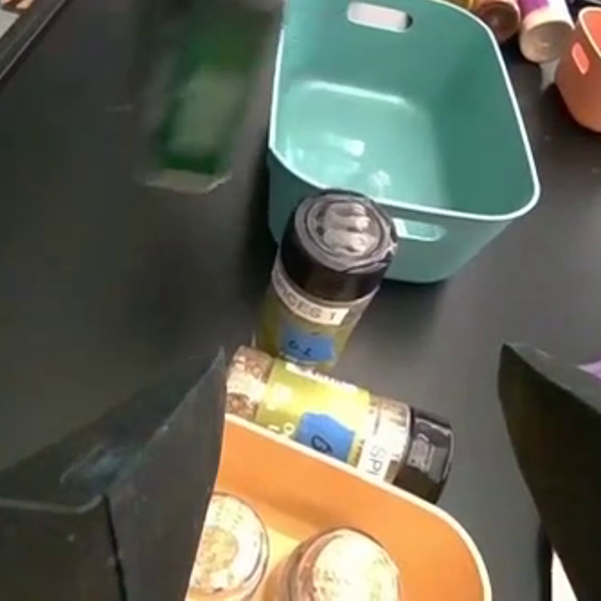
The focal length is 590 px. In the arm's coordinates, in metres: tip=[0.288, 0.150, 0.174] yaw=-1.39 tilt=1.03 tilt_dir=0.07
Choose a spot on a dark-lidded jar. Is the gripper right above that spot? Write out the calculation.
Dark-lidded jar: pixel (337, 242)
Spot straight below the gripper: (272, 539)
Error right in the image ~ 0.015 m
Error up in the image ~ 0.097 m
Image right, in the arm's axes = (cos(yaw), sin(yaw)) = (cos(-1.39), sin(-1.39)) = (0.180, -0.984)
Image up, in the arm's axes = (-sin(yaw), cos(yaw)) = (0.984, 0.180)
Move = error right * image right + error up * image up = 0.015 * (0.180, -0.984) + 0.097 * (0.984, 0.180) = (0.098, 0.003) m
New position = tip + move = (0.288, 0.150) + (0.098, 0.003) = (0.386, 0.153) m
Distance to move = sqrt(0.098**2 + 0.003**2) = 0.098 m
Lined up (within 0.02 m)? 0.098 >= 0.02, so no
